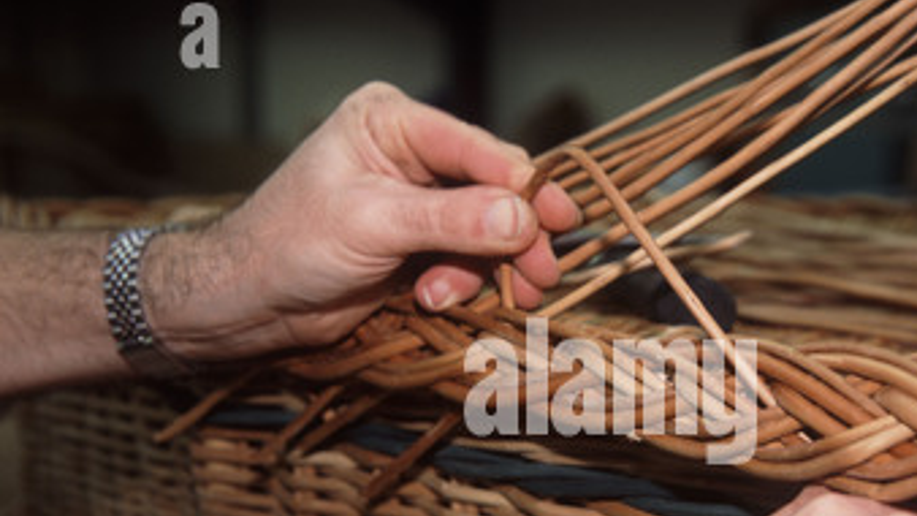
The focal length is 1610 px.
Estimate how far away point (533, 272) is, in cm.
60.6
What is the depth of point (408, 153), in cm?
61.5
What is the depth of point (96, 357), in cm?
69.3
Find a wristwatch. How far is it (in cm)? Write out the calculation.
Location: (134, 308)
Edge pixels: (120, 234), (153, 378)
Span in the image = √((153 − 120)² + (378 − 234)²) = 148 px
True span ≈ 6.2 cm
Distance = focal length × true span ÷ span in the image = 1610 × 6.2 ÷ 148 = 67.4 cm
